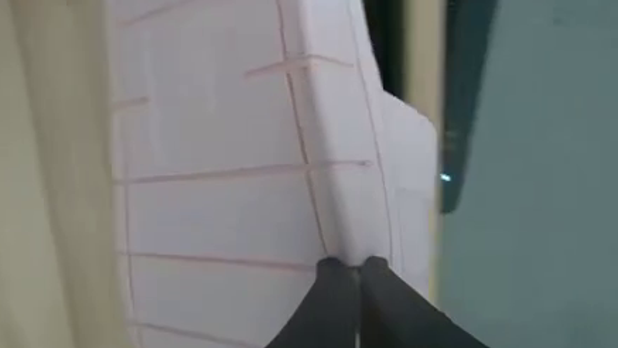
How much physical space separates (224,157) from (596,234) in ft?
4.604

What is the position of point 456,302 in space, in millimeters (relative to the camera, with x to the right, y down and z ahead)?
(400, 348, 1227)

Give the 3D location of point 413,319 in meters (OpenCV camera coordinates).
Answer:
(0.017, 0.024, 0.073)

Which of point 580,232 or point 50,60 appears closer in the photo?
point 50,60

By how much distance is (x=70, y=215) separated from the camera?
19.8 cm

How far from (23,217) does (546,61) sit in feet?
3.969

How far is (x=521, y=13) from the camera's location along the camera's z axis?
109.8 cm

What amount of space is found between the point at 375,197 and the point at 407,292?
1.84 inches

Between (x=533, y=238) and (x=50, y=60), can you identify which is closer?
(x=50, y=60)

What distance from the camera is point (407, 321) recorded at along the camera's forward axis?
0.072 metres

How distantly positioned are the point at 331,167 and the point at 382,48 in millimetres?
93

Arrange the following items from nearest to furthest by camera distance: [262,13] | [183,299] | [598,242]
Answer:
[262,13], [183,299], [598,242]

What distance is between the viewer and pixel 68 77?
0.612 feet

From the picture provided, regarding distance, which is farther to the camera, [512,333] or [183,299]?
[512,333]

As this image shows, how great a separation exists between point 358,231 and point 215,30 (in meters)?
0.074

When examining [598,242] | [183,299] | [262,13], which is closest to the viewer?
[262,13]

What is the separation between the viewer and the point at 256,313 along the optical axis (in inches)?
5.36

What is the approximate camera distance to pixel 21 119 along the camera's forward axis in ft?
0.615

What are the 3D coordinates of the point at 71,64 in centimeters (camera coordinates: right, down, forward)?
(-9.5, -4.4, 18.6)

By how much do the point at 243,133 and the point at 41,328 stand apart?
15.1 cm

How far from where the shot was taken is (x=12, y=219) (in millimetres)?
195

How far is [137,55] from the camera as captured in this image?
16.4cm

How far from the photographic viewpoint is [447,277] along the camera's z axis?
1.207 meters
